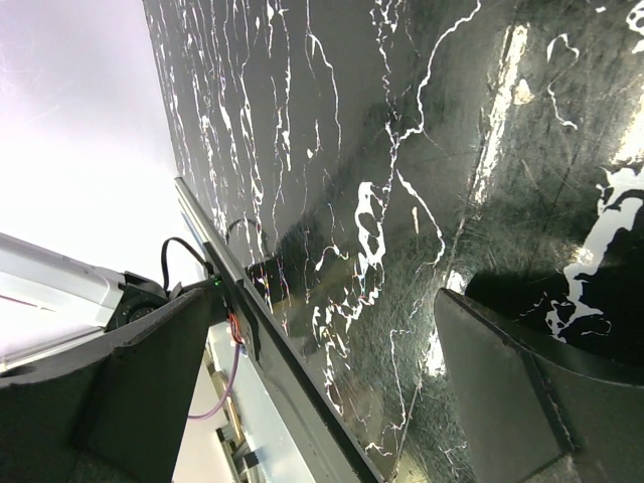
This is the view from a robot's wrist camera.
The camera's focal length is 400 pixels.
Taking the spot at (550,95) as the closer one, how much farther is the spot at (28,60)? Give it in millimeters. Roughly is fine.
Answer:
442 millimetres
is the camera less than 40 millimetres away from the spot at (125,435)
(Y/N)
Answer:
N
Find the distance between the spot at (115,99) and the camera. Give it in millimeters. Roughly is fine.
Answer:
616 millimetres
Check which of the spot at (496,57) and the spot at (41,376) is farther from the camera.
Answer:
the spot at (496,57)
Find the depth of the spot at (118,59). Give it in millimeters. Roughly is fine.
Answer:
591 millimetres
